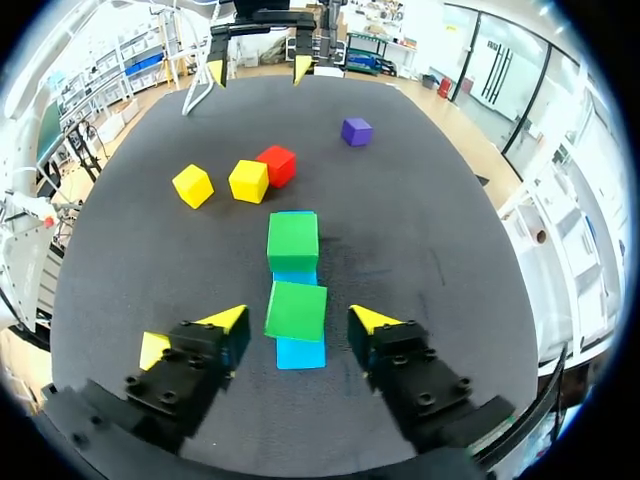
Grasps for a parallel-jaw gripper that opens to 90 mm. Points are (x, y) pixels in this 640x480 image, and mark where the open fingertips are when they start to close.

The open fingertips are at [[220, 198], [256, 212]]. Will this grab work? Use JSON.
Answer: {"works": false, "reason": "slips"}

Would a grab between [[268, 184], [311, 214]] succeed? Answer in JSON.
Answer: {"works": false, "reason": "finger_hits_object"}

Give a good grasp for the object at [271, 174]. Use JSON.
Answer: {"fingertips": [[228, 188], [263, 201]]}

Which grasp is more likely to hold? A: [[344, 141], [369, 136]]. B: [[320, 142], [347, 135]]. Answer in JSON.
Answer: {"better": "A", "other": "finger_hits_object"}

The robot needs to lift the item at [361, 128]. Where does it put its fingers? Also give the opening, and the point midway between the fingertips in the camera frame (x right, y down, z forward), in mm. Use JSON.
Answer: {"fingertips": [[329, 133], [380, 140]], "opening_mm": 77, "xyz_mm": [71, -138, 276]}

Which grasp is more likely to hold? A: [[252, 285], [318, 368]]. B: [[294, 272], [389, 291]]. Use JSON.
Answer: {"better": "A", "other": "slips"}

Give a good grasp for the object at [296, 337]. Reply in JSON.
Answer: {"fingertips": [[256, 313], [335, 321]]}

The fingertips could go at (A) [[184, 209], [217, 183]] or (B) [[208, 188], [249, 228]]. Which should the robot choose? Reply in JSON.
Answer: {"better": "A", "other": "finger_hits_object"}

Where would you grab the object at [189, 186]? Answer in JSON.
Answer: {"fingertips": [[164, 201], [229, 181]]}

